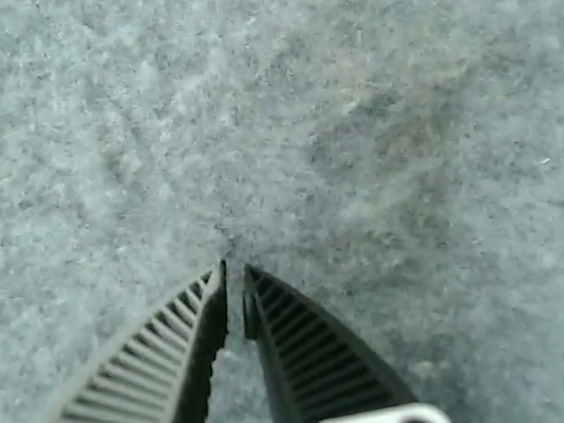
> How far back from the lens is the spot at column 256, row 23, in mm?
170 mm
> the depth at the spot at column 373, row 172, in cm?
15.8 cm
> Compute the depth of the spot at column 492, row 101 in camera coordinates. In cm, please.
16.0 cm
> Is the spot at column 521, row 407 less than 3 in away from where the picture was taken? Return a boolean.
false
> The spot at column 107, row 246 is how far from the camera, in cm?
15.5 cm
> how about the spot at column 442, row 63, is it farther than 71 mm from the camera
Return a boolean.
true
